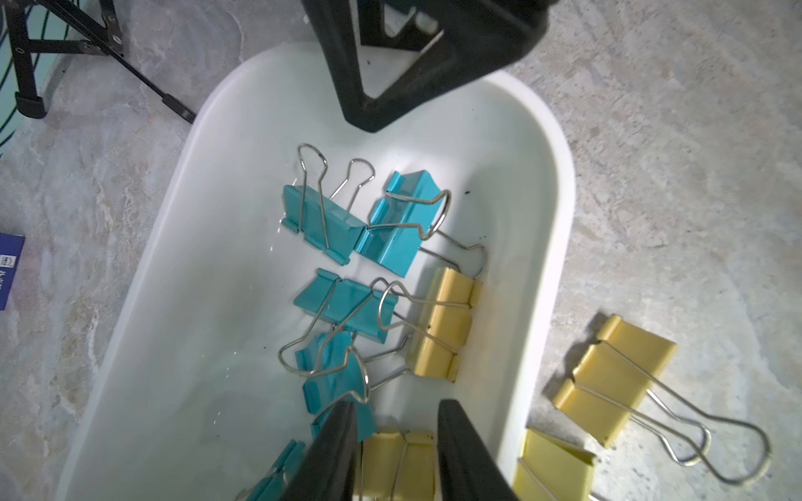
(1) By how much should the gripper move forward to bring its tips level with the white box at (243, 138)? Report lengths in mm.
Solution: ~94 mm
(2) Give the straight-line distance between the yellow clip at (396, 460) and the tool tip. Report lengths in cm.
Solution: ~6.6 cm
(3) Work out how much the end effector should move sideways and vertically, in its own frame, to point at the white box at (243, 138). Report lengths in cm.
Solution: 8.0 cm to the left, then 7.3 cm up
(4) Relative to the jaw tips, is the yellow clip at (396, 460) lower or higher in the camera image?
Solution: lower
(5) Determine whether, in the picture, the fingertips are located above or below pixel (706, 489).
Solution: above
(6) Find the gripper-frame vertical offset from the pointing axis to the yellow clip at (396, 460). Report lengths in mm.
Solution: 63 mm down
